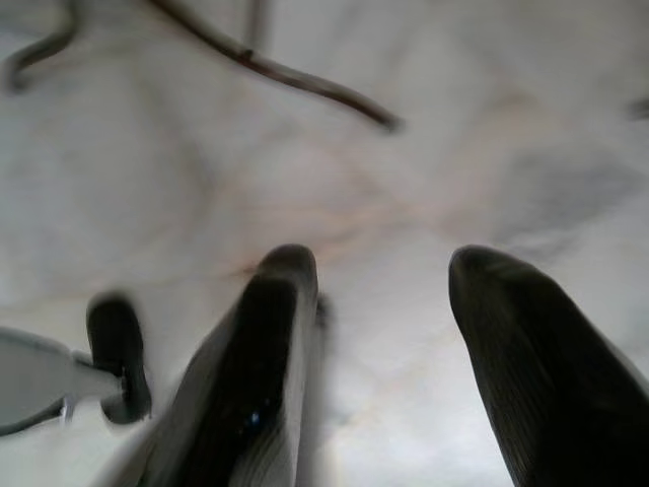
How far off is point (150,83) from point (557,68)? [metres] 0.761 m
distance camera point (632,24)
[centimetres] 77.0 cm
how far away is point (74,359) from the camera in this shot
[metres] 0.413 m
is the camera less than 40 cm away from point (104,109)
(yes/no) no
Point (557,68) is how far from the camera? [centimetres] 76.4 cm
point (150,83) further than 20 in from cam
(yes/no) yes
